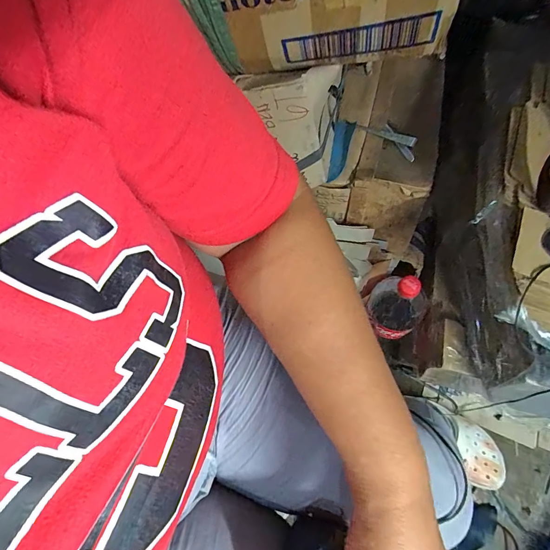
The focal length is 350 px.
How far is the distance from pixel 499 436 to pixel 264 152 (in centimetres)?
77.2

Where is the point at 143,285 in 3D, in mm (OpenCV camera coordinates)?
(-55, 5, 148)

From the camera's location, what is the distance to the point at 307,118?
0.41m

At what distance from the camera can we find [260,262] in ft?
0.76

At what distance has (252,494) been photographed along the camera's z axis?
31.7cm

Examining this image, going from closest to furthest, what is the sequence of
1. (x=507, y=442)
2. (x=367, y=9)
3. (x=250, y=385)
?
1. (x=250, y=385)
2. (x=367, y=9)
3. (x=507, y=442)

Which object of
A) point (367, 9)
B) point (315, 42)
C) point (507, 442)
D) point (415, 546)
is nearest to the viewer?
point (415, 546)

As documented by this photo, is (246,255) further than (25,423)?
Yes

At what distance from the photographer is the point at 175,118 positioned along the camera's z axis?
16.0 cm

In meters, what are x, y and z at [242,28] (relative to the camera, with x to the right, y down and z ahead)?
(-0.033, -0.252, 0.360)

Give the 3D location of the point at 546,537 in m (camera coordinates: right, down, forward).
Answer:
(0.479, 0.464, 0.622)

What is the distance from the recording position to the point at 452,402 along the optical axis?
0.71 metres

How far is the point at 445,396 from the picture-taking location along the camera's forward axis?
715 millimetres

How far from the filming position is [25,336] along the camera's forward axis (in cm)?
11.6

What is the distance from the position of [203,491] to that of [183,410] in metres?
0.15

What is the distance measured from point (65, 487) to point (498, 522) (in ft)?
2.54

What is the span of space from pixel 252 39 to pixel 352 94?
0.31 metres

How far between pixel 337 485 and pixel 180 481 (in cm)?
14.8

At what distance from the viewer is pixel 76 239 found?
0.13 m

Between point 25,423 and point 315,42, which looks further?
point 315,42

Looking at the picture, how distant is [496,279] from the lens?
38.1cm

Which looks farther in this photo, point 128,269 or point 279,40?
point 279,40

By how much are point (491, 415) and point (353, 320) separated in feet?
2.22
